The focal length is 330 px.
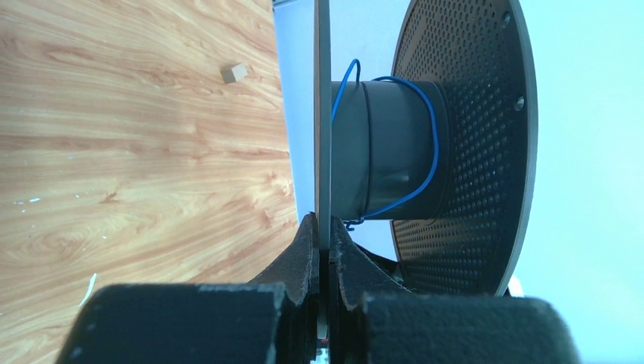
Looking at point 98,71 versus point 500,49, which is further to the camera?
point 98,71

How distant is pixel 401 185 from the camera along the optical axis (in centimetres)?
16.9

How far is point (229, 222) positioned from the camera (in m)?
0.584

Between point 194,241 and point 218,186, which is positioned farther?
point 218,186

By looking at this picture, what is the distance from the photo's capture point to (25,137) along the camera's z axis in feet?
0.992

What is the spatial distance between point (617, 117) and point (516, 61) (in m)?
0.770

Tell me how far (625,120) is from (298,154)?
73.7 centimetres

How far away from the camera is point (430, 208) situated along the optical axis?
17.5 centimetres

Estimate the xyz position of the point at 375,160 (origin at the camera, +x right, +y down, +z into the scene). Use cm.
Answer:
(2.4, -1.2, 16.4)

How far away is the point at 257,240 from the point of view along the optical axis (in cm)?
66.8

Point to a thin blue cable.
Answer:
(434, 129)

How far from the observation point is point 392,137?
0.547ft

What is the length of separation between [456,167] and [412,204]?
3.0 cm

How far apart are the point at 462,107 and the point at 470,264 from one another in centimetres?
7.3

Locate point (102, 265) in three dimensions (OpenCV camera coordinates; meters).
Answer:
(-0.249, 0.090, 0.359)

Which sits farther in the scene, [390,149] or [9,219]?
[9,219]

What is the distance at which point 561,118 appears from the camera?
0.703 m

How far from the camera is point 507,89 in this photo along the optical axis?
125mm
